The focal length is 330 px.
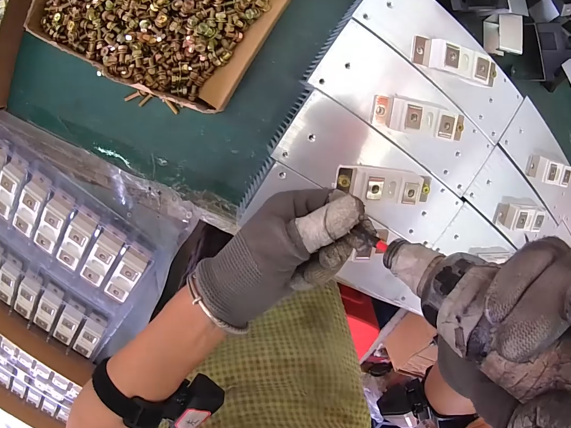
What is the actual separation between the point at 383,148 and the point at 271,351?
0.32 meters

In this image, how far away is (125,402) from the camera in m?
0.21

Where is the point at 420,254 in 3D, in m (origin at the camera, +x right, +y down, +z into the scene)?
(0.065, 0.019, 0.150)

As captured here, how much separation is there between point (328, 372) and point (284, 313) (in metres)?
0.12

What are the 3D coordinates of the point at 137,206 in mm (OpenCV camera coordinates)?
(-152, -9, 318)

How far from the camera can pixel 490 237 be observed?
1.083ft

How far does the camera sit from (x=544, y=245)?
10.0 cm

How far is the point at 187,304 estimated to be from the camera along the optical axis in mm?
212

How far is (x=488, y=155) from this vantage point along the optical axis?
28.9cm

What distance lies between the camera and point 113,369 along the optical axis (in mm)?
215

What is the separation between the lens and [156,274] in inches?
13.53

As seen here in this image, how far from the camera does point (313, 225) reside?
0.20 m

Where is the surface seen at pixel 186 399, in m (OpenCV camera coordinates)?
(-0.087, 0.160, 0.247)

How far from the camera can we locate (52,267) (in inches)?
12.49

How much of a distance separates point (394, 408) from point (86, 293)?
0.35 m
